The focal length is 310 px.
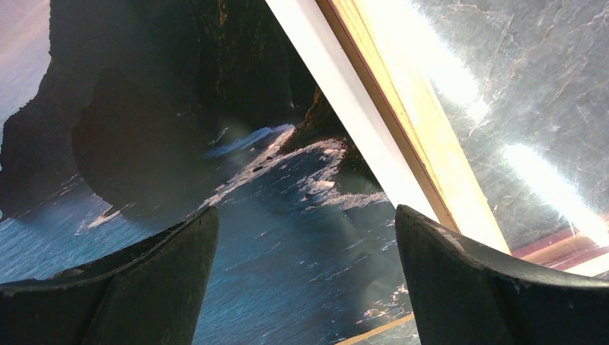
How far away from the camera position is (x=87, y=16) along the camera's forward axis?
0.122 meters

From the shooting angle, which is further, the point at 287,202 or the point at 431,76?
the point at 287,202

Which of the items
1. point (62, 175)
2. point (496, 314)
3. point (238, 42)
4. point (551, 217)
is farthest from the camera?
point (551, 217)

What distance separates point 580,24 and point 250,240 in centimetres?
18.4

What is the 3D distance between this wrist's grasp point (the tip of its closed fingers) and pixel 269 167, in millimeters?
28

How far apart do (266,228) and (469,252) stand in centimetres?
10.9

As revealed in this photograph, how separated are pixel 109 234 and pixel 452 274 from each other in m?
0.175

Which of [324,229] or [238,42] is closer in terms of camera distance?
[238,42]

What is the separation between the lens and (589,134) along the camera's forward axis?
0.153 metres

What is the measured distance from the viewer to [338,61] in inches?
5.29

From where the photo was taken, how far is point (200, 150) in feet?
0.491

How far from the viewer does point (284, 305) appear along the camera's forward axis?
0.201 metres

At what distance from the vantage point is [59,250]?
178 millimetres

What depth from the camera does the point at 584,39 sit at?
13.2cm

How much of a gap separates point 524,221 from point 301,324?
15.3 centimetres

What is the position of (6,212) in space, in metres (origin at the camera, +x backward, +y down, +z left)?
(-0.165, 0.021, 0.163)

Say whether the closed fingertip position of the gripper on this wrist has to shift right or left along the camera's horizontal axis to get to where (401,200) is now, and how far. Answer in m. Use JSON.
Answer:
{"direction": "right", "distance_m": 0.051}

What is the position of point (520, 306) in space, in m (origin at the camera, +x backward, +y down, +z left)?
(-0.061, 0.026, -0.042)

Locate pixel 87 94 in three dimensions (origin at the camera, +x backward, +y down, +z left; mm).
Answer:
(-137, -35, 98)

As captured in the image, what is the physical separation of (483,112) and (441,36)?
0.043 meters

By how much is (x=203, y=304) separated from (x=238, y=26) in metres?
0.167

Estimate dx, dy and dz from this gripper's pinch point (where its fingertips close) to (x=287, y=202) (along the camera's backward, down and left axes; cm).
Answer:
(-1.5, -0.4, 0.9)

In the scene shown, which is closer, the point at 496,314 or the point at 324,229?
the point at 496,314

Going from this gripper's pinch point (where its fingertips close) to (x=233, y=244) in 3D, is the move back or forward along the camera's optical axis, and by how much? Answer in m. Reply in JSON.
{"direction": "forward", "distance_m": 0.028}

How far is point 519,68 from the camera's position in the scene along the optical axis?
0.451ft

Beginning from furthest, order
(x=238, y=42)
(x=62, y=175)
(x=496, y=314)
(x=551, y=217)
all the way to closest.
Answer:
(x=551, y=217), (x=62, y=175), (x=238, y=42), (x=496, y=314)

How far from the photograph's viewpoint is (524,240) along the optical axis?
0.184 meters
